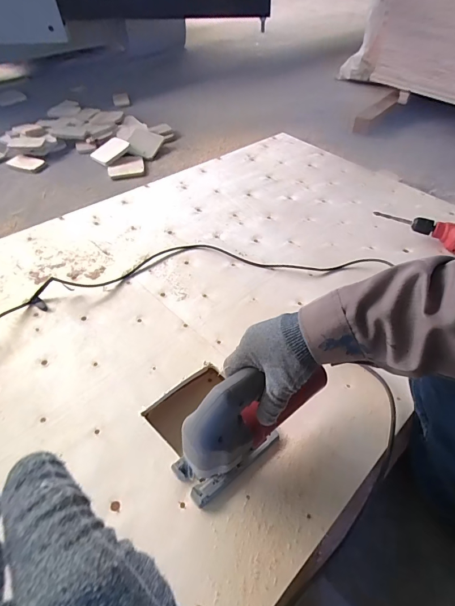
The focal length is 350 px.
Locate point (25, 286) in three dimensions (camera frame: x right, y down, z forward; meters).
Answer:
(-0.432, -0.036, 0.781)

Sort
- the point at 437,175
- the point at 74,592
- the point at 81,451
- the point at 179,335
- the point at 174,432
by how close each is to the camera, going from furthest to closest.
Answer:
the point at 437,175 → the point at 179,335 → the point at 174,432 → the point at 81,451 → the point at 74,592

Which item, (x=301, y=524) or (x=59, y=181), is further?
(x=59, y=181)

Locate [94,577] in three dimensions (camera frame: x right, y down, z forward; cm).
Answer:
(-4.1, 8.5, 11.0)

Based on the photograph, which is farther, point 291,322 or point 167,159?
point 167,159

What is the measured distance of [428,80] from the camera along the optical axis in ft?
4.621

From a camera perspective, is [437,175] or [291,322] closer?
[291,322]

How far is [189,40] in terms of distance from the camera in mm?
2050

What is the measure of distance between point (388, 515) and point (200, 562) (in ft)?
1.270

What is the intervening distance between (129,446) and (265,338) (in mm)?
303

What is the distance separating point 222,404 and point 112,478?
0.847 ft

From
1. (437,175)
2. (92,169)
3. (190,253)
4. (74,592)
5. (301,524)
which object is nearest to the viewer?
(74,592)

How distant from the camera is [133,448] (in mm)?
540

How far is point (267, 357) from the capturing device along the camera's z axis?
37.8 cm

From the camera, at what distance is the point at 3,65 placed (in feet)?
7.265

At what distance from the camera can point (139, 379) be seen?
623 mm

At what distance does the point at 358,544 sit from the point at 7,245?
985 mm

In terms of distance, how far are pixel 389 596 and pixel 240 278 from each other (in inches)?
25.32

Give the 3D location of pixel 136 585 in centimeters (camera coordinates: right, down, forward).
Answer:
(-2.9, 9.1, 11.5)

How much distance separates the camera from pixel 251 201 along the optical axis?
1.007m

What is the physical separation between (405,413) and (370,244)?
469mm

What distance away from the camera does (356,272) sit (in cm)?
81.0

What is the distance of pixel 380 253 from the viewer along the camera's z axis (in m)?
0.860
